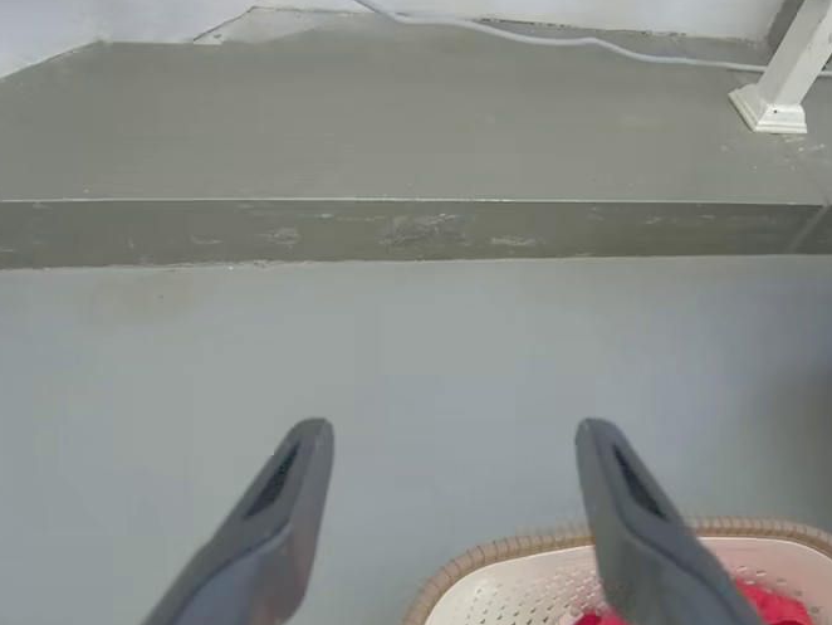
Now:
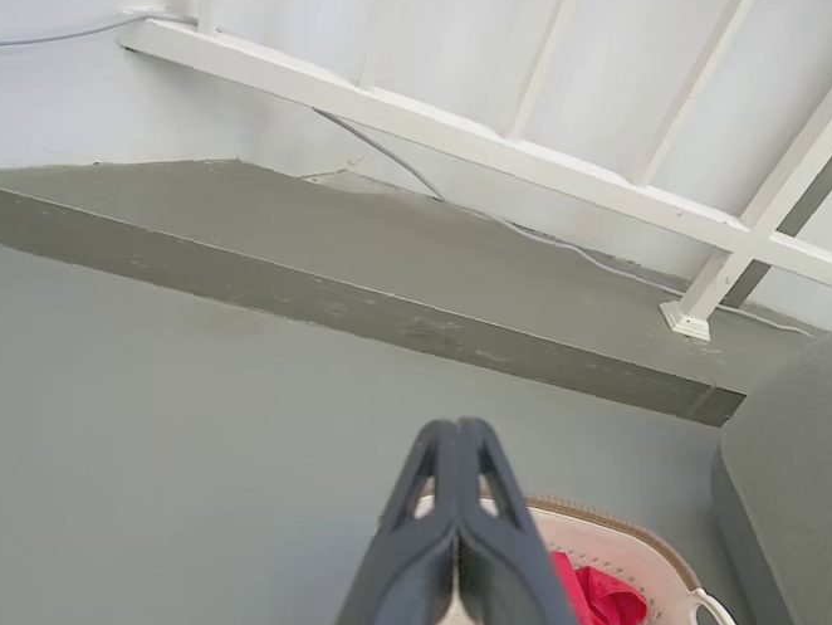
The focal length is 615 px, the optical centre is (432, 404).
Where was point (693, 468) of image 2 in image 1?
[817, 326]
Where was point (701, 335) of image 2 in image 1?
[796, 127]
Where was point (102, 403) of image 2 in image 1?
[4, 477]
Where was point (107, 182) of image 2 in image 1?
out of view
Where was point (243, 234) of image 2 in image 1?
[125, 163]
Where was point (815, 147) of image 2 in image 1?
out of view
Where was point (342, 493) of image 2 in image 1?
[353, 515]
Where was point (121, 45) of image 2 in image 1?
out of view
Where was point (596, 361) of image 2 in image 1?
[660, 212]
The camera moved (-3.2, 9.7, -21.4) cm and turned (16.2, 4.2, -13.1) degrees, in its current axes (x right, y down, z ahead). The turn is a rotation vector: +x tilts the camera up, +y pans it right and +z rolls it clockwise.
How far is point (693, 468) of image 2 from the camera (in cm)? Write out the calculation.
Same point in image 1: (817, 326)
Lens distortion: small
Corrected for the turn = (817, 326) rotated by (-16.2, -4.2, 13.1) degrees = (753, 583)
Shift in y = 583 - 468 = 115 px
Pixels from centre = 583 - 404 = 179 px
Depth = (focal length × move down - pixels from centre × move ahead) / shift = (615 × 9.7 - 179 × (-21.4)) / 115 = (5965.5 - (-3830.6)) / 115 = 9796.1 / 115 = 85.2 cm
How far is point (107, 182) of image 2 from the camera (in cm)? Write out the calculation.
Same point in image 1: out of view, so can't triangulate
Estimated depth ≈ 73.9 cm
